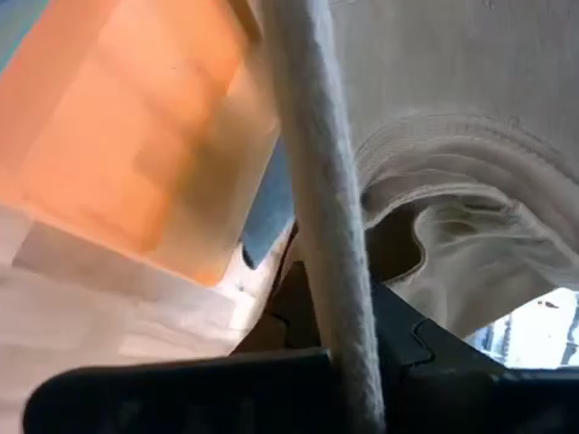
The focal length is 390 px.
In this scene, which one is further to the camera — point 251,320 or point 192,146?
point 251,320

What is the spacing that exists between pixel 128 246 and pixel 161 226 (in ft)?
0.127

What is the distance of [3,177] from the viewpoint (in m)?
0.233

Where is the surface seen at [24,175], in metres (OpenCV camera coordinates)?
(-0.159, -0.025, 0.245)

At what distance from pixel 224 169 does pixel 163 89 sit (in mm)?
112

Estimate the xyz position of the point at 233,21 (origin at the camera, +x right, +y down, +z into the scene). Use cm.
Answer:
(-5.4, -19.0, 38.2)

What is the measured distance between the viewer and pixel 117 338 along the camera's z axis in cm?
34.2

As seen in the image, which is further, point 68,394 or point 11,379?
point 11,379

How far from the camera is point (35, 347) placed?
10.80 inches

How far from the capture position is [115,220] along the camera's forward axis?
1.032 ft

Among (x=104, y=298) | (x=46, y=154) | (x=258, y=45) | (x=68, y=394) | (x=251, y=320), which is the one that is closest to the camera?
(x=68, y=394)

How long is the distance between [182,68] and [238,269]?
0.263 meters

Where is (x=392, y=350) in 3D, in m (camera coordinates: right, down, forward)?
(0.017, 0.021, 0.062)

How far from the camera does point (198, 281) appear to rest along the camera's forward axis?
0.440 meters

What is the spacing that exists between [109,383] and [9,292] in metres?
0.264

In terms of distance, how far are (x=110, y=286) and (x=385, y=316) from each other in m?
0.302

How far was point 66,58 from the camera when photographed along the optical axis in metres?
0.254

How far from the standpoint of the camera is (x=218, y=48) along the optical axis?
1.247 feet

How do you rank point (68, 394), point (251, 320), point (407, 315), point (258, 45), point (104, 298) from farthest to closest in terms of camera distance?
point (251, 320)
point (258, 45)
point (104, 298)
point (407, 315)
point (68, 394)

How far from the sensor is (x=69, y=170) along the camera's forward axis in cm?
27.1

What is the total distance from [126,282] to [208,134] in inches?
6.22

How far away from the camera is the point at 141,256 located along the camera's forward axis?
350 mm
